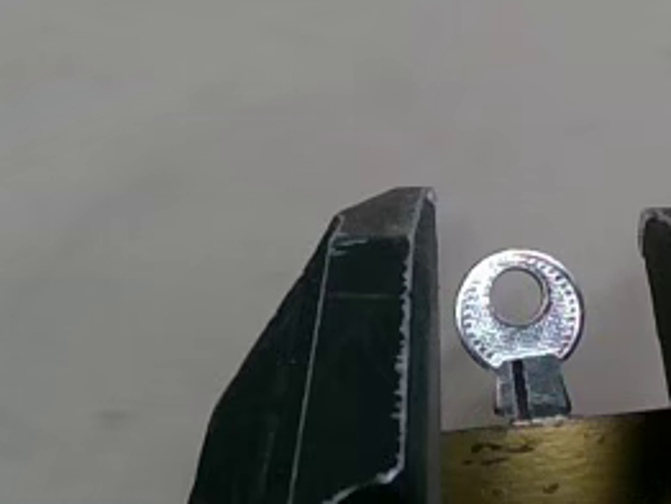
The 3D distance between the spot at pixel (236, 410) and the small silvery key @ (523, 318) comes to 0.04 meters.
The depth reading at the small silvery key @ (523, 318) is 0.10 meters.
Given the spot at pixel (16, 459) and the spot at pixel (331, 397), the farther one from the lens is the spot at pixel (16, 459).
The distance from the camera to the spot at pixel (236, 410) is 0.07 meters.
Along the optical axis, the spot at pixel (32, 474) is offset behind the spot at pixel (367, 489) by 0.04 meters.
